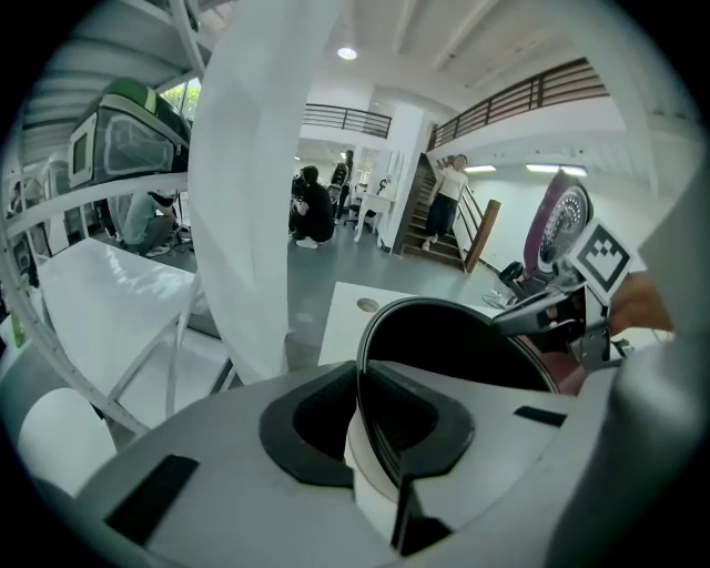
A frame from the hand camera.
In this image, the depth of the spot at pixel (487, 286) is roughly 235 cm.
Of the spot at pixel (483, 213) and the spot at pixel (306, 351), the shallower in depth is the spot at pixel (306, 351).
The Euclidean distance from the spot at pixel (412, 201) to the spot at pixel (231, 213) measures 225 cm.
